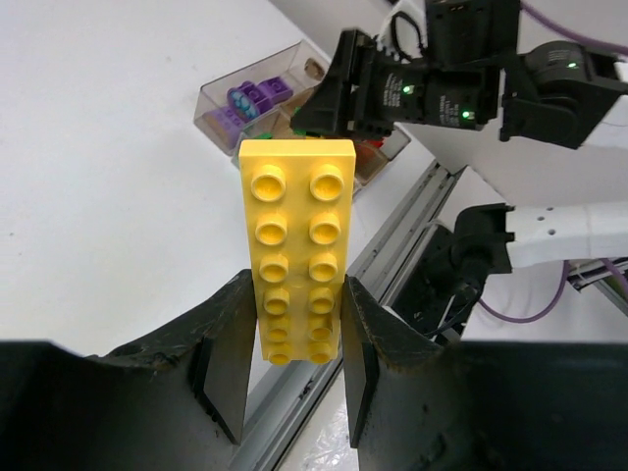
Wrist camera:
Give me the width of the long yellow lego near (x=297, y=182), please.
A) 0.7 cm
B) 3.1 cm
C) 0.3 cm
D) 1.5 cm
B)
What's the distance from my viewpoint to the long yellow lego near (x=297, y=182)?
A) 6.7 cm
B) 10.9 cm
B)
